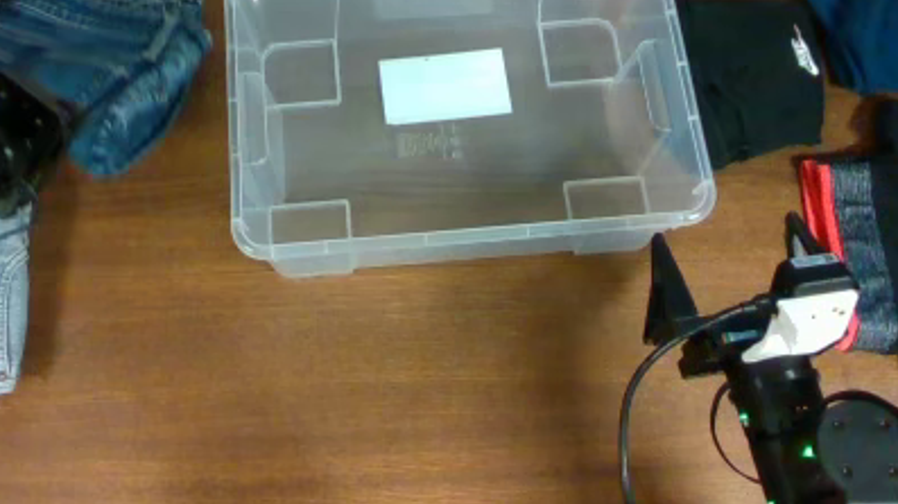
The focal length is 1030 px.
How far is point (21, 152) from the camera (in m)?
0.736
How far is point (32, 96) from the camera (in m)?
0.741
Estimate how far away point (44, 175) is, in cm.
77.4
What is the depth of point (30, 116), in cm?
74.5
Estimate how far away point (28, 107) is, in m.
0.743
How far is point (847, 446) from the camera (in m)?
0.598
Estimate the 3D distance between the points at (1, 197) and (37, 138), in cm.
5.9
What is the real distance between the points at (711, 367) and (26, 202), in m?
0.515
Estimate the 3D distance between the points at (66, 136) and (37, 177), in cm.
3.7
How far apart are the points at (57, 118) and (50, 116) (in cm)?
0.5
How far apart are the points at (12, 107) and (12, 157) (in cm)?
4.2
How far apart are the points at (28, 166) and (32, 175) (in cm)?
1.0
